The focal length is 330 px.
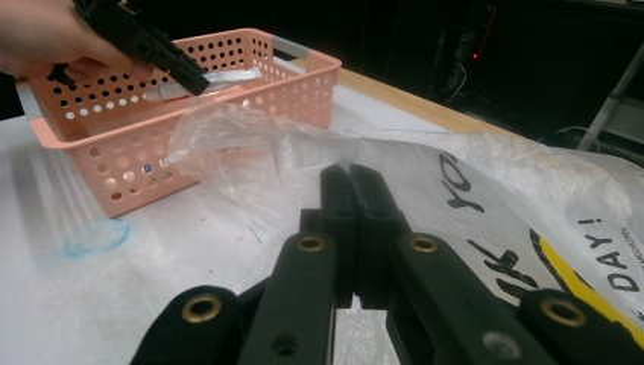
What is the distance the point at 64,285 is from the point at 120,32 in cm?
22.7

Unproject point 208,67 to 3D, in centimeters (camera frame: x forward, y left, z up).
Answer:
(48.7, 16.6, 16.9)

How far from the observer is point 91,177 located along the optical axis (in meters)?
0.261

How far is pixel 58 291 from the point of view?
0.235 meters

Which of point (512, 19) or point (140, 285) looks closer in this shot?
point (140, 285)

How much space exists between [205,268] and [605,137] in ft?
5.552

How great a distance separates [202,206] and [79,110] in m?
0.236

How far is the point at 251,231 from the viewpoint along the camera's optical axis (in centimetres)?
28.1

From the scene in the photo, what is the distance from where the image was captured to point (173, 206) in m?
0.307

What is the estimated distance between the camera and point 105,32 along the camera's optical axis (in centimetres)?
30.5

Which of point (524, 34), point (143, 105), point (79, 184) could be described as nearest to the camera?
point (79, 184)

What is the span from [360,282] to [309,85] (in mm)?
312

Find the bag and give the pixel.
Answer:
(473, 174)

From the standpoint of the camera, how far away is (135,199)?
0.296 meters

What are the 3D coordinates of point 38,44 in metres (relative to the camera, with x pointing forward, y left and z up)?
(0.297, 0.255, 0.124)

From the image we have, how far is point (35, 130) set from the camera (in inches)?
9.83

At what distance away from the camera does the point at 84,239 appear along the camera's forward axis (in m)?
0.274

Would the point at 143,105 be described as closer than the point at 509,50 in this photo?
Yes
